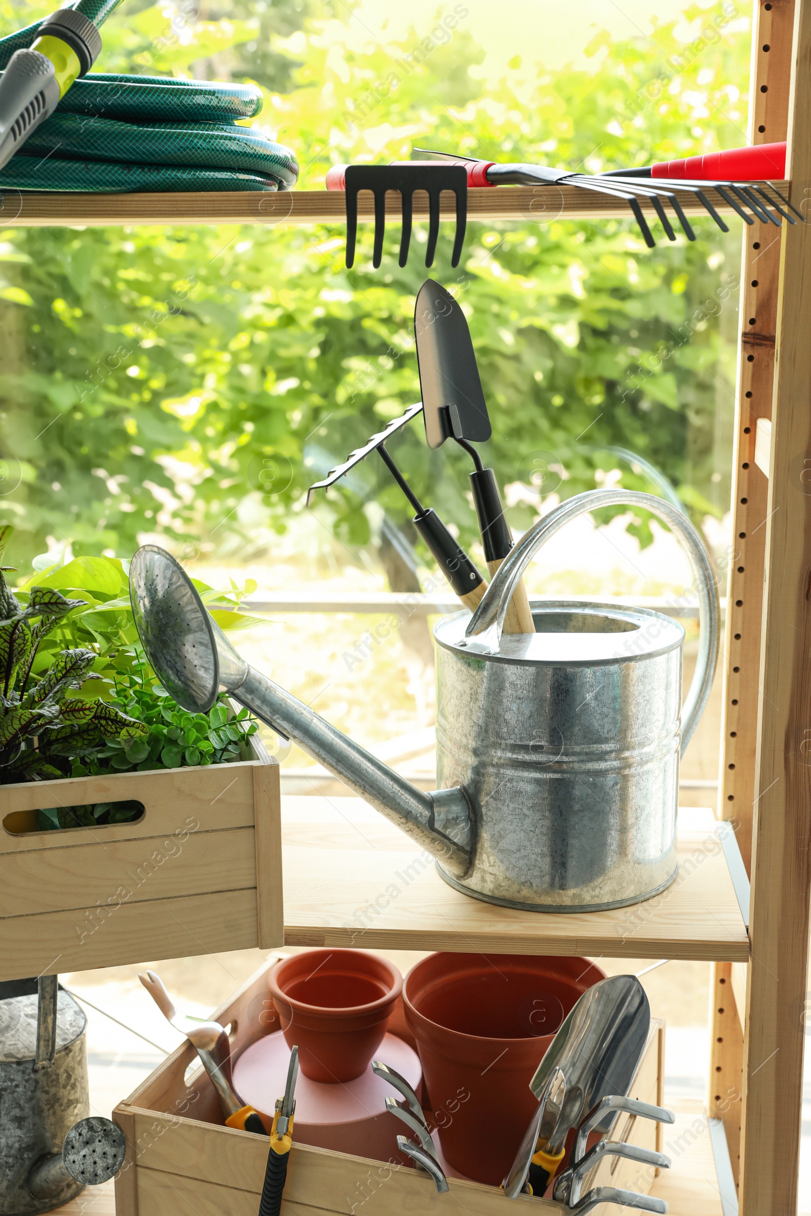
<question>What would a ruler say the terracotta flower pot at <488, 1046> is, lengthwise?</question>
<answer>16.1 cm</answer>
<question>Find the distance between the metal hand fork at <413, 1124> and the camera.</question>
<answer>89.8 cm</answer>
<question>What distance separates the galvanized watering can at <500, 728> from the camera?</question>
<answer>89.3 cm</answer>
